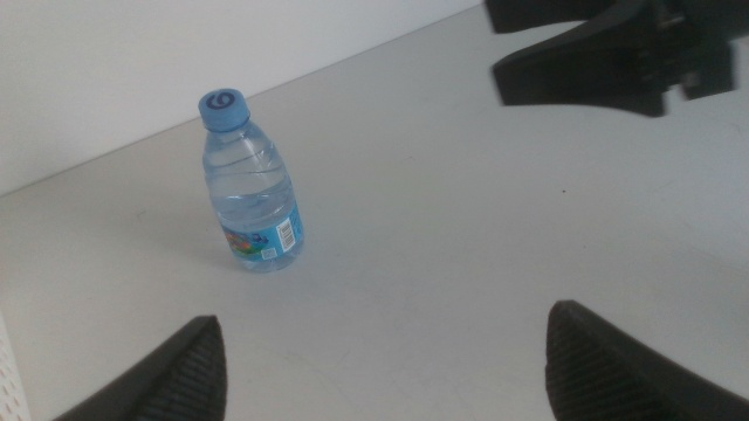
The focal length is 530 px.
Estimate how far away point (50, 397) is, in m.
0.406
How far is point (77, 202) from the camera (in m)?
0.555
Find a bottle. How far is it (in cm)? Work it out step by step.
Pixel: (253, 186)
Opposite edges: (209, 191), (284, 166)
Size in pixels = sqrt((284 - 209)**2 + (191 - 166)**2) = 79 px
Actual size ~ 6.0 cm
Depth = focal length * actual size / size in pixels = 530 * 6.0 / 79 = 40.3 cm
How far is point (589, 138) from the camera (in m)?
0.558
